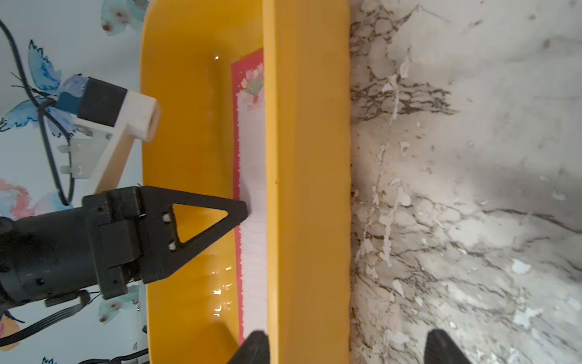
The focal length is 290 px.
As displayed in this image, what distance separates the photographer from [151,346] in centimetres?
30.8

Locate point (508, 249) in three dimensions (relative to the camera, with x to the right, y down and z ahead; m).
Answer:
(0.095, 0.028, 0.112)

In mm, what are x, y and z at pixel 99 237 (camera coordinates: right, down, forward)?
(-115, 32, 200)

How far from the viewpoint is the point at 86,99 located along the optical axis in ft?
0.74

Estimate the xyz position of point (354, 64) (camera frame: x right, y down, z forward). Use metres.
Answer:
(0.041, -0.069, 0.181)

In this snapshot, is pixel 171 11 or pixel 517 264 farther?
pixel 171 11

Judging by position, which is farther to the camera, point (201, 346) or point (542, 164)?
point (201, 346)

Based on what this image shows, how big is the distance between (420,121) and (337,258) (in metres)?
0.08

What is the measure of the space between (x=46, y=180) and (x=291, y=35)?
2.057 ft

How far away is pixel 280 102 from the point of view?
0.410ft

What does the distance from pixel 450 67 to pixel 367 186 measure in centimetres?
7.6

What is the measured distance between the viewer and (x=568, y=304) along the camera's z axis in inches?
3.76

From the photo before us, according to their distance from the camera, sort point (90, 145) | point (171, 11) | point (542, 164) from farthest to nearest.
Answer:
point (171, 11) → point (90, 145) → point (542, 164)

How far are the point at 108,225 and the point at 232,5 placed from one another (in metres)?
0.17

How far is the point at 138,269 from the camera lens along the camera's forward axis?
21.4cm

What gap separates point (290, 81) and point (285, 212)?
54 mm

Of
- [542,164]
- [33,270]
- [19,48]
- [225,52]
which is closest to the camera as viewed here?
[542,164]

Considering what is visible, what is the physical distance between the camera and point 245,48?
0.902ft

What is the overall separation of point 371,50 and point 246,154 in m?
0.14

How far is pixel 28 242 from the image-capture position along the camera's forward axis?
211mm

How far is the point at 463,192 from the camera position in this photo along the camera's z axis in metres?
0.13

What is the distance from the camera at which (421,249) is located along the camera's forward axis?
0.481 feet

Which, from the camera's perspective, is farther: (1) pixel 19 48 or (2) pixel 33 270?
(1) pixel 19 48
